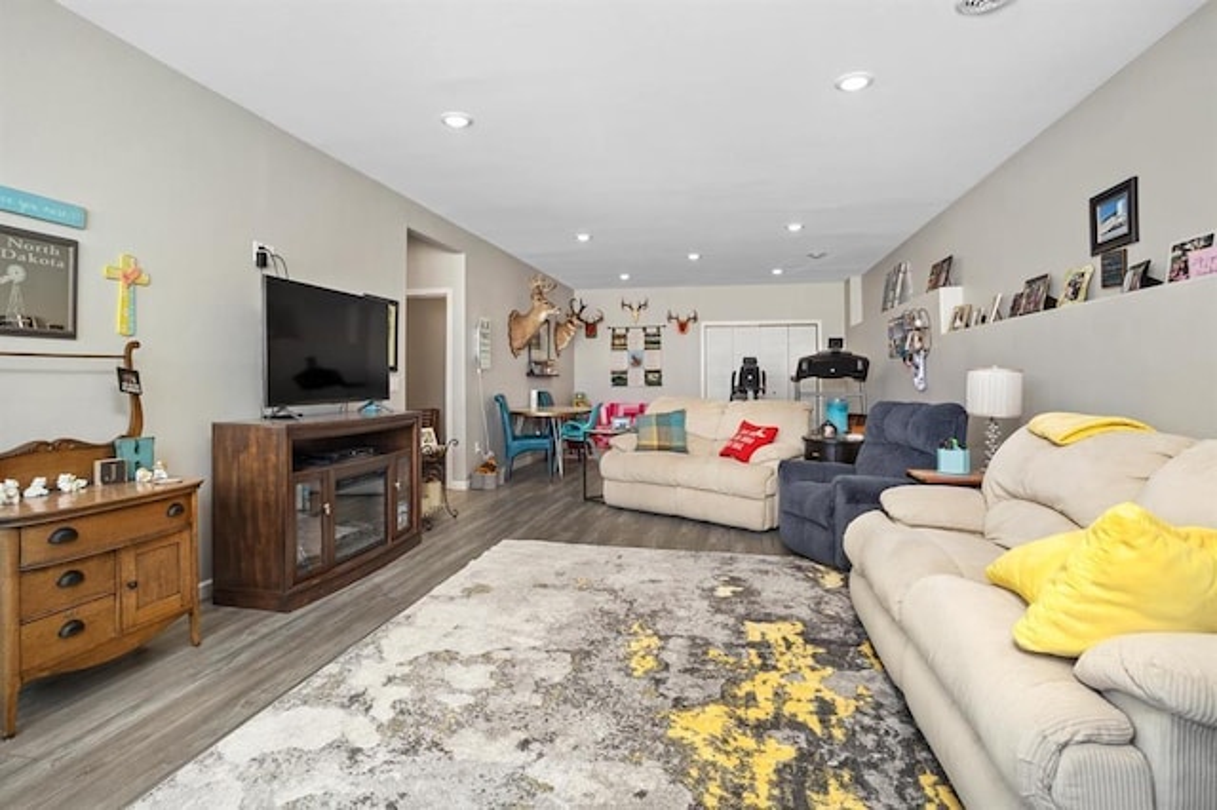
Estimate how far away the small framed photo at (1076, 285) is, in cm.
316.8
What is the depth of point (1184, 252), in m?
2.44
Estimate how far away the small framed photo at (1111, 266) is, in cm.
289.5
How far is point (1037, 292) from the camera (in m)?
3.54
